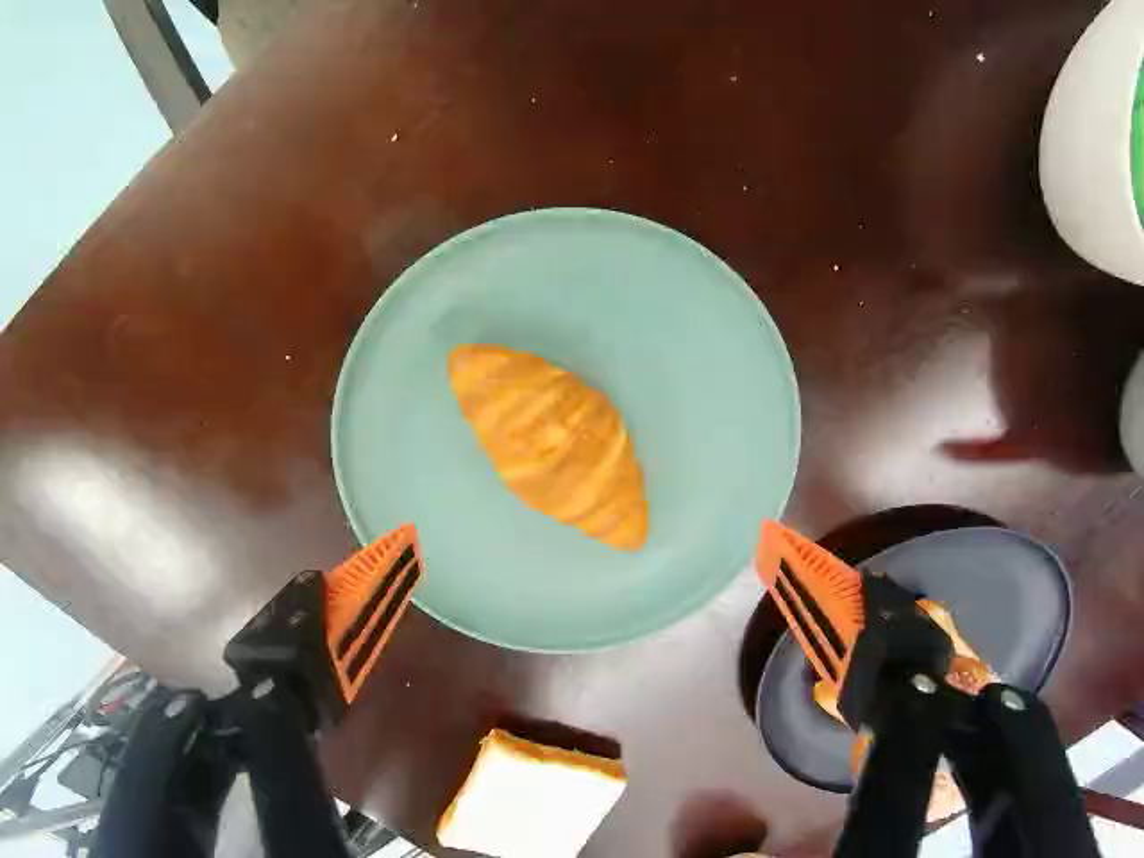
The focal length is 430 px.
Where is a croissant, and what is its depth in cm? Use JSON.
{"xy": [551, 444], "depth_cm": 20.4}
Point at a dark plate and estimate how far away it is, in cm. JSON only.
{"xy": [1053, 599], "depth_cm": 31.5}
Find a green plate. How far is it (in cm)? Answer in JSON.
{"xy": [696, 358], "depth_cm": 23.6}
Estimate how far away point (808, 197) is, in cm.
22.2
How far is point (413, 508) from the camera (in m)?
0.249
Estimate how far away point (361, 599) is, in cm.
13.2
